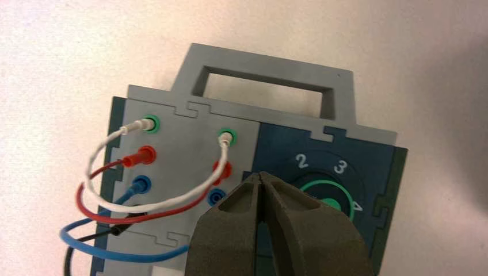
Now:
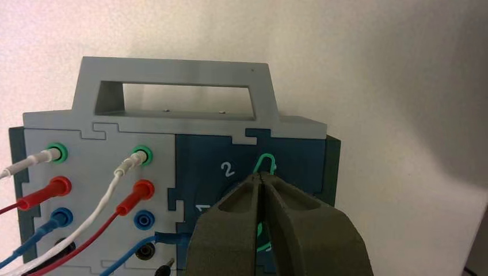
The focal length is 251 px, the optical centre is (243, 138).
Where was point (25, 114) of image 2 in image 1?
[129, 86]
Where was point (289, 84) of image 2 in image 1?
hidden
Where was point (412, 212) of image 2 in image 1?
[448, 237]
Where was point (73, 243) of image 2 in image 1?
[146, 210]
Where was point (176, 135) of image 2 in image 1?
[261, 123]
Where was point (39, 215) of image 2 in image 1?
[120, 180]
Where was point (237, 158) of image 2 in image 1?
[312, 152]
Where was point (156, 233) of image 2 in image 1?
hidden
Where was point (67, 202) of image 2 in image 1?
[149, 170]
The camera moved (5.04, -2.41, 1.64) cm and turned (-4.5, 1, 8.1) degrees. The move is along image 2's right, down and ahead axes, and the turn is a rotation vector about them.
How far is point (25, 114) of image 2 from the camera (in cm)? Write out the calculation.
Match in image 1: (129, 86)
Lens distortion: small
Without the rotation = (129, 86) rotated by (4.5, -1, -8.1) degrees = (114, 82)
Shift in x = 114 - 25 = 89 px
Pixels from centre = 114 - 243 = -129 px
Depth = (focal length * move right - pixels from centre * move ahead) / shift = (251 * 5.04 - (-129) * 1.64) / 89 = (1265.04 - (-211.56)) / 89 = 1476.6 / 89 = 16.6 cm
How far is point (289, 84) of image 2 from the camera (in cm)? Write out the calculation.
Match in image 1: hidden, so can't triangulate
Depth by eye ~ 24.2 cm
